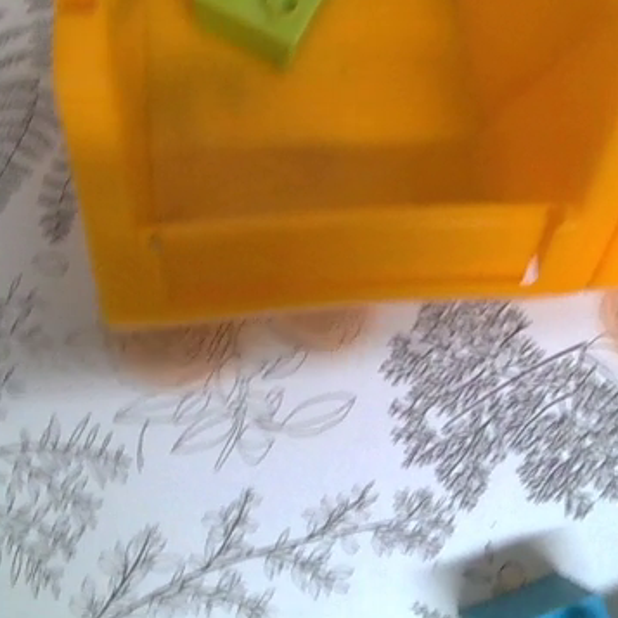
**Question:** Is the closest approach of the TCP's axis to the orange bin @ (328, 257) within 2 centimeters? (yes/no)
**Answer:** yes

